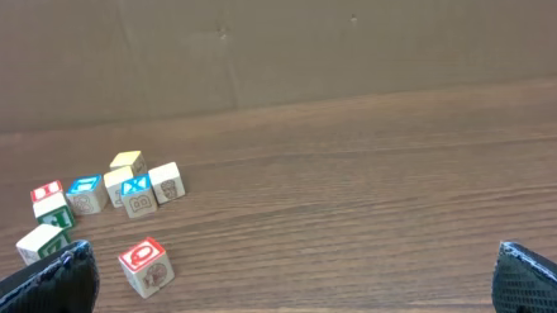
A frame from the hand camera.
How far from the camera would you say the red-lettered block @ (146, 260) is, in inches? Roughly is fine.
13 inches
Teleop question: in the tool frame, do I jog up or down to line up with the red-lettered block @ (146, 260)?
down
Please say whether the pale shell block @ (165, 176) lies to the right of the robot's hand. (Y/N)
N
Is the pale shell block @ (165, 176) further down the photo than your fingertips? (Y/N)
N
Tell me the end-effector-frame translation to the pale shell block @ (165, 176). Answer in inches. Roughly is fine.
left by 6 inches, down by 7 inches, forward by 12 inches
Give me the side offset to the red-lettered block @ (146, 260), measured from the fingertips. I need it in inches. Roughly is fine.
left by 5 inches
